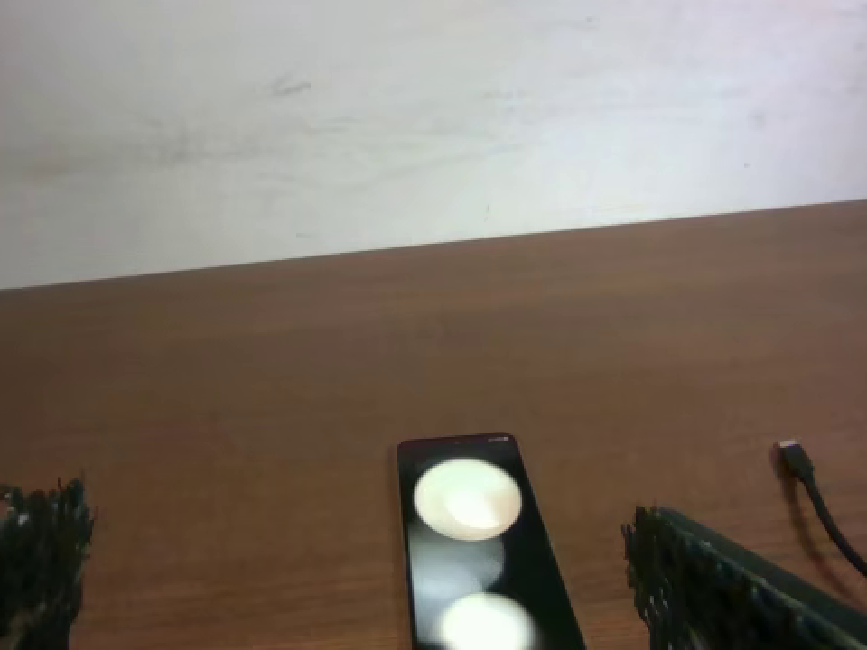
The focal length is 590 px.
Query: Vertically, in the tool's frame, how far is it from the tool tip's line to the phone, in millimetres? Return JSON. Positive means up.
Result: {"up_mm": -153}
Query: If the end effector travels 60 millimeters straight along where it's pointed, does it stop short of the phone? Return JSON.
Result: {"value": true}
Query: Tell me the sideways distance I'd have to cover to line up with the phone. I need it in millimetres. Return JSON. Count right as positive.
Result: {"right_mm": 54}
